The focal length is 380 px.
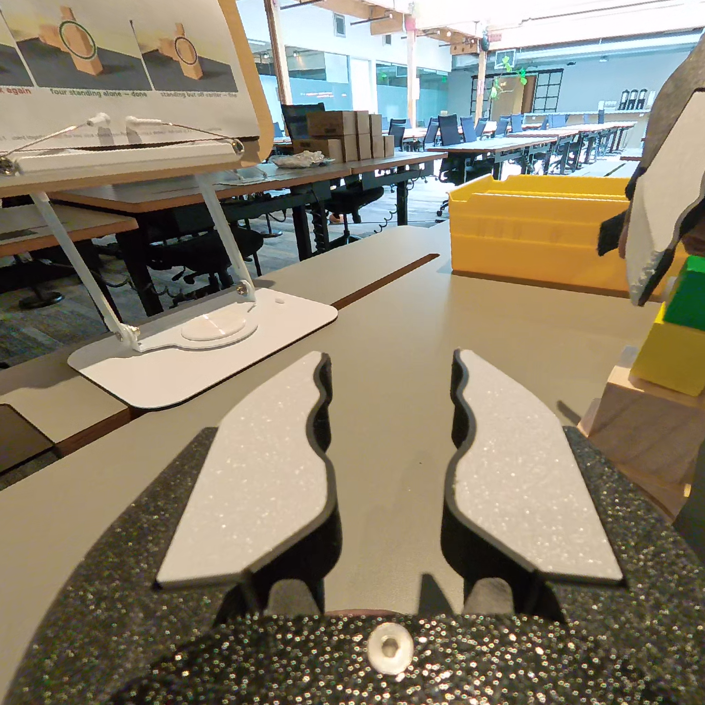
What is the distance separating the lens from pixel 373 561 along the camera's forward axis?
0.596 ft

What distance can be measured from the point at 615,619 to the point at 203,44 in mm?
515

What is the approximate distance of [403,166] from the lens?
2.791 m

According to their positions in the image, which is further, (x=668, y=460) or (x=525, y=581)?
(x=668, y=460)

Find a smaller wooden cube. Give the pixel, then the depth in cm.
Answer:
(645, 426), 14.7 cm

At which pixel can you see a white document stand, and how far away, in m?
(204, 342), 0.392 m

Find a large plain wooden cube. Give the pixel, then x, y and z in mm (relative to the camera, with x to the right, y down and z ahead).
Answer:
(669,491), at (135, 58, 143)

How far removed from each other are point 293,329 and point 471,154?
13.850 ft

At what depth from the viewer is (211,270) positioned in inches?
86.81

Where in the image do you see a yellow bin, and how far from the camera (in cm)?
(531, 228), 47.2 cm

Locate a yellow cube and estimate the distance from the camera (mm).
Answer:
[679, 362], 135 mm

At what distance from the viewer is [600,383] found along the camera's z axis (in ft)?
0.956

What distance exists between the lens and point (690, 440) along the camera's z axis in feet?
0.450

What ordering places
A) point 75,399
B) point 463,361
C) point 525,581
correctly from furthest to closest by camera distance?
point 75,399, point 463,361, point 525,581

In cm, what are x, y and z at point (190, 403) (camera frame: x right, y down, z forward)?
(-12.5, 4.2, 31.9)

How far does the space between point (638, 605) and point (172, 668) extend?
66 millimetres

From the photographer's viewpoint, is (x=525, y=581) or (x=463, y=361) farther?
(x=463, y=361)

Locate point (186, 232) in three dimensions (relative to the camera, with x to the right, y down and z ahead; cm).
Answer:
(-64.3, -46.7, 167.3)

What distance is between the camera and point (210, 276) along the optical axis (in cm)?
236.4

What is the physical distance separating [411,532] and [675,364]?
143 mm

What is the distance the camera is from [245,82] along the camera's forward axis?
0.440 meters

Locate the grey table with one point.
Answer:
[432,308]

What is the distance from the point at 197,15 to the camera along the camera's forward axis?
405 mm
